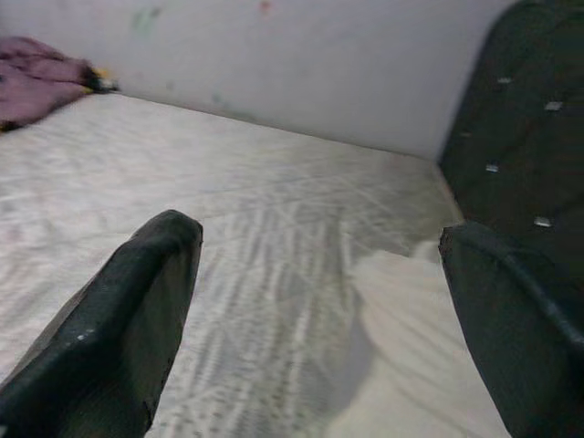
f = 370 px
Operator: does the camera sit more than 20 inches from the point at x=169, y=174
Write 1 for yes and 0 for no.
Robot: 1
Operator: What is the depth value of the point at x=253, y=249? No need to be exact. Don't use digits.
Robot: thirty inches
Operator: how far away is the point at x=372, y=404 from the camera in this shot
No need to be exact. Don't use digits.
Robot: fifteen inches
Operator: Which is nearer to the camera, would you say: the point at x=436, y=179 or the point at x=341, y=311?
Robot: the point at x=341, y=311
Operator: Checking: how far is the point at x=449, y=198 from my camera right now? No need to be exact. Don't use digits.
Robot: forty-three inches
Operator: Find out if the point at x=16, y=86 is farther than 29 inches from the camera
Write 1 for yes and 0 for no.
Robot: 1
